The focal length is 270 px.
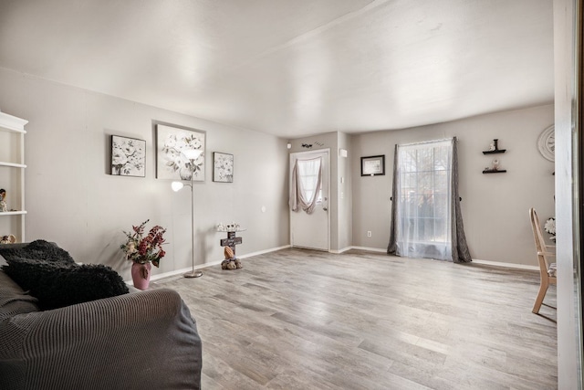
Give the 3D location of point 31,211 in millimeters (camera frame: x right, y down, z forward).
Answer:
(-2737, 173, 2873)

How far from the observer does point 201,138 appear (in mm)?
4527

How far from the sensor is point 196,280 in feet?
12.3

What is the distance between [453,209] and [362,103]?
2.44 metres

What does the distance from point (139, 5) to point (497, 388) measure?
331 centimetres

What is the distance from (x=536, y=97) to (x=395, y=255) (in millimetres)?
3185

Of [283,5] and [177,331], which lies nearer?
[177,331]

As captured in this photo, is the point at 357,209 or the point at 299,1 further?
the point at 357,209

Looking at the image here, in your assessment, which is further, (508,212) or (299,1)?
(508,212)

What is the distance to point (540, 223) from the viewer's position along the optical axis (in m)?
4.09

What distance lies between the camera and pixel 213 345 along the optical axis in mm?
2102

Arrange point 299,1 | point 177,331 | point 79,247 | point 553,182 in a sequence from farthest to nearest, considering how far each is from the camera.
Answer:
point 553,182
point 79,247
point 299,1
point 177,331

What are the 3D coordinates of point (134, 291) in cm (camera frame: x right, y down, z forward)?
(-69, 43, 120)

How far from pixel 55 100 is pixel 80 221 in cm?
138

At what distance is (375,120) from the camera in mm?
4727

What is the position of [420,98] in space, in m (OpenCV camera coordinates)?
(1.70, -1.28, 3.63)

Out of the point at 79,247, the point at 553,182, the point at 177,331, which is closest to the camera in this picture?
the point at 177,331

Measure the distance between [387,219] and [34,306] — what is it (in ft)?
17.5

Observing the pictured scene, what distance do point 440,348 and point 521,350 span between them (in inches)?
22.6

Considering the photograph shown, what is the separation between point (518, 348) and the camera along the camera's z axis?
6.67 ft

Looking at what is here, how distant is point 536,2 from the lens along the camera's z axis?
6.04ft

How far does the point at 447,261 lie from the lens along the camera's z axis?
185 inches

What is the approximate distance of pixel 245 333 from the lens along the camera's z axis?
7.46ft
